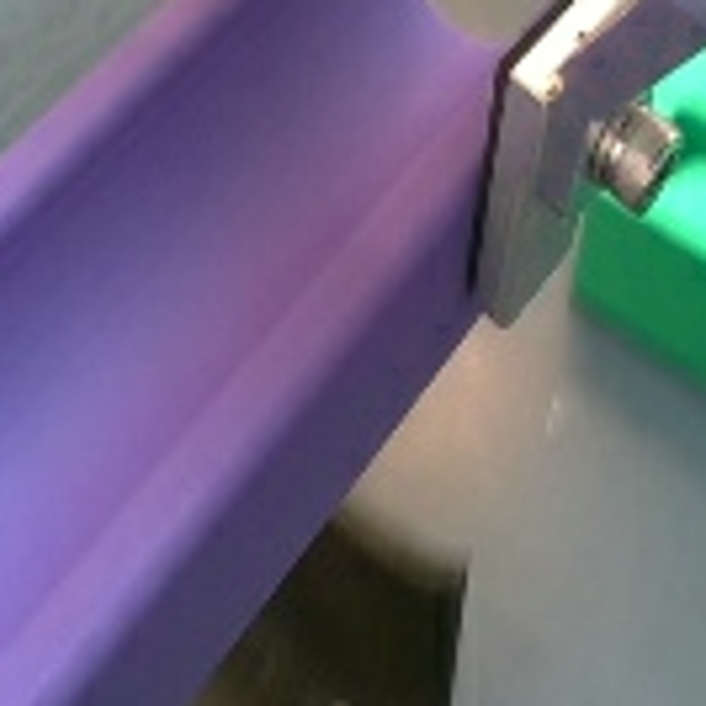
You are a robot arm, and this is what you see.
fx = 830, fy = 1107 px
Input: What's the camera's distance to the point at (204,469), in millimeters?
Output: The camera is separated from the point at (204,469) by 118 mm.
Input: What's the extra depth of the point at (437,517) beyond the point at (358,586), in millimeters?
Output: Depth-wise, the point at (437,517) exceeds the point at (358,586) by 56 mm.
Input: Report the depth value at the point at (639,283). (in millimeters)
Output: The z-distance from the camera to the point at (639,283) is 329 mm.
